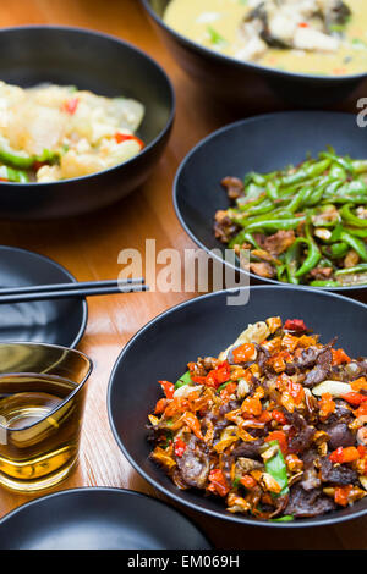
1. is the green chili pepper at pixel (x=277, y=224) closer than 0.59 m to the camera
No.
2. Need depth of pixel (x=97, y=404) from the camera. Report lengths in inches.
The depth is 34.2 in.
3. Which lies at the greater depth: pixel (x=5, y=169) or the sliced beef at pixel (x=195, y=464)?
That would be pixel (x=5, y=169).
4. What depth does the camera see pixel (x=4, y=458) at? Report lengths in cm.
I'd say 76.7 cm.
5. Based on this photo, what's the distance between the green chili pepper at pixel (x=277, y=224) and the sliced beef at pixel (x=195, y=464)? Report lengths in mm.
Just about 278 mm.
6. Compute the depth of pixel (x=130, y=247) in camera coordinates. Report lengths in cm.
The camera is 99.9 cm from pixel (x=130, y=247).
